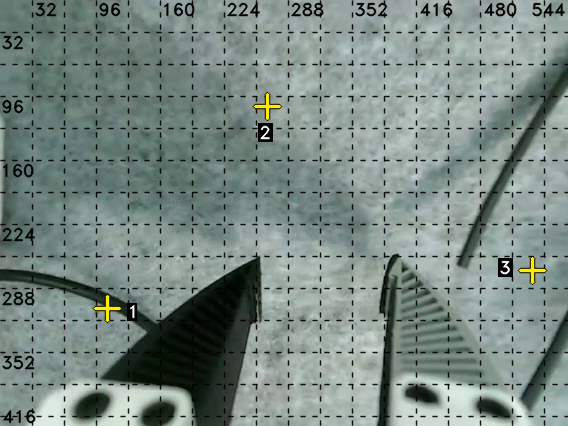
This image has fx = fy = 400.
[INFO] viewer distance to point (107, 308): 142 mm
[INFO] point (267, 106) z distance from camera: 115 mm
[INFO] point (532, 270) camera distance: 132 mm
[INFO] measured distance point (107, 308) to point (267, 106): 90 mm
